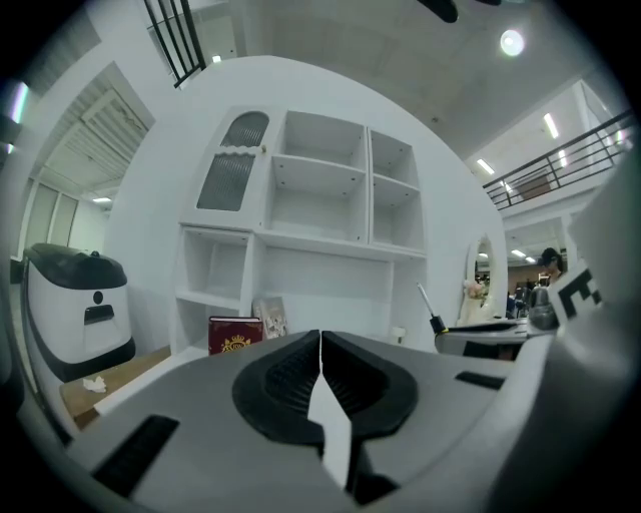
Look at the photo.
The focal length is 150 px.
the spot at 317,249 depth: 69.1 cm.
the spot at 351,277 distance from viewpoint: 77.7 cm.
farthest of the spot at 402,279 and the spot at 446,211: The spot at 446,211.
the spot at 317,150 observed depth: 81.7 cm.
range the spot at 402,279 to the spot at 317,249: 46.1 cm.
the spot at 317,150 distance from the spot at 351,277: 77.4 cm.
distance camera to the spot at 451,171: 102.9 cm.
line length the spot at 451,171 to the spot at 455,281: 99.9 cm.
